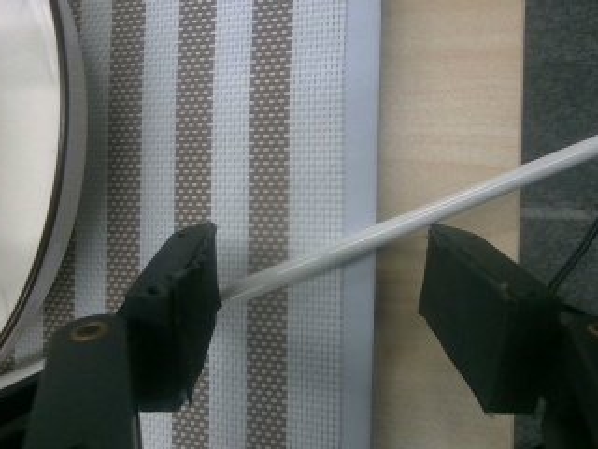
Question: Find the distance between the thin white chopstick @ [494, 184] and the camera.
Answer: roughly 0.116m

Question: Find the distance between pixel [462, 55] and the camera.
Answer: roughly 0.122m

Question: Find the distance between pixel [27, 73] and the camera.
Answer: roughly 0.118m

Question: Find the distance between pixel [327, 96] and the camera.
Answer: roughly 0.110m

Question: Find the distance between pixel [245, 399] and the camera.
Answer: roughly 0.113m

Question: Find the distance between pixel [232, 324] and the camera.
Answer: roughly 0.114m

